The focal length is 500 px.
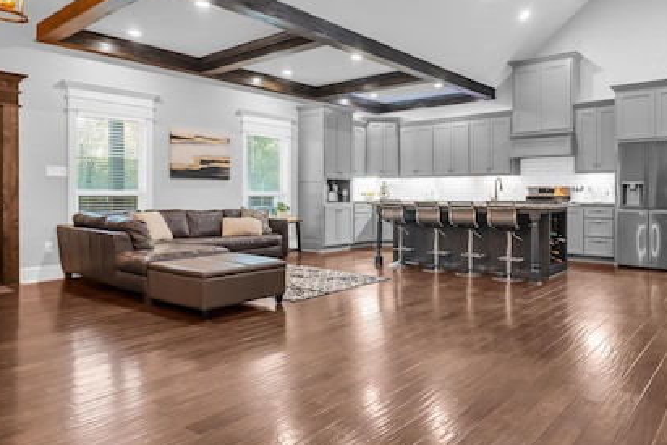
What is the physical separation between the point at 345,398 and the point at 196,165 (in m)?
5.89

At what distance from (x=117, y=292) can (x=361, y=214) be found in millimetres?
5159

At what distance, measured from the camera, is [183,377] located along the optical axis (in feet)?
9.63

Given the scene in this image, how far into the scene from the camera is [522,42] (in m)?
8.09

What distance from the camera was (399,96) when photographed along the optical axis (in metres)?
9.97

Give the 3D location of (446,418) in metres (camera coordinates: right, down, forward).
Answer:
(0.53, 0.91, 2.33)

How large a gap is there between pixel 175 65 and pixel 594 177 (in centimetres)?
673

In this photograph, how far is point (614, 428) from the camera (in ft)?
7.15

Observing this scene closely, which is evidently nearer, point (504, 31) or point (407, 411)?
point (407, 411)

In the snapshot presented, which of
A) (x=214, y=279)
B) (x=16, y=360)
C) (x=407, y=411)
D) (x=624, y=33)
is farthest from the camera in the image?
(x=624, y=33)

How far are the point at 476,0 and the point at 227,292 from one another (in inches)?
207

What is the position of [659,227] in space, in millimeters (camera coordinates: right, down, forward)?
(4494, 65, 6585)

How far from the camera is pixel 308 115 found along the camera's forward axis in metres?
9.26

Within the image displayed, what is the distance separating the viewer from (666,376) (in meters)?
2.77

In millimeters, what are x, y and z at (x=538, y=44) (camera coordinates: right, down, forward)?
(3565, -3094, 8341)

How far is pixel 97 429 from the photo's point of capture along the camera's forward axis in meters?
2.32

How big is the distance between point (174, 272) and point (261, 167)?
15.4ft

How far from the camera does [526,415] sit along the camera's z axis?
2.33 meters

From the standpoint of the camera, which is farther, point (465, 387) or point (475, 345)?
point (475, 345)

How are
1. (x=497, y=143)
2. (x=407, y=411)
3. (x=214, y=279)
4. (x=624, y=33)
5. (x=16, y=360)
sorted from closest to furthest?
(x=407, y=411)
(x=16, y=360)
(x=214, y=279)
(x=624, y=33)
(x=497, y=143)

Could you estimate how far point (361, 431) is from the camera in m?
2.23

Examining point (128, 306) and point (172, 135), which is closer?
point (128, 306)

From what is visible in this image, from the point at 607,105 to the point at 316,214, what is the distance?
515 cm
